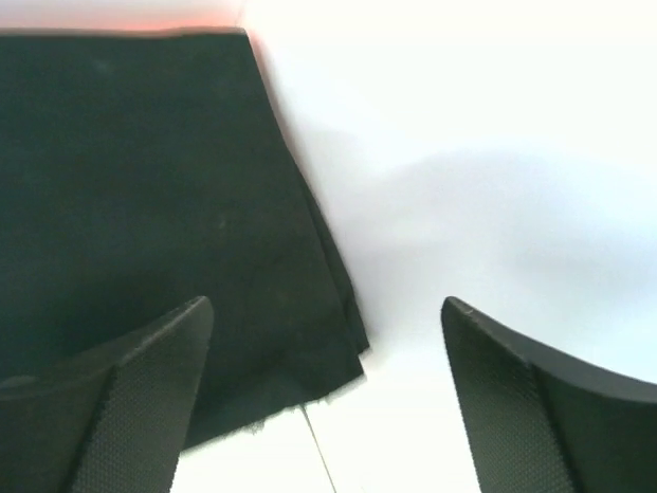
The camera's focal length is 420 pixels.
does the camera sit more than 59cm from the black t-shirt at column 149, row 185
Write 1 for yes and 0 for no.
0
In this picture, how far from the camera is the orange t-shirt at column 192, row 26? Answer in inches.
11.0
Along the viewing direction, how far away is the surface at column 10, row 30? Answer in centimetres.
22.9
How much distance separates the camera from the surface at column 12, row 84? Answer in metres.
0.211
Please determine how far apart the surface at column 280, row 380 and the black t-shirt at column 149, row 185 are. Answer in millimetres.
135
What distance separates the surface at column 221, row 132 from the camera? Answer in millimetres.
263
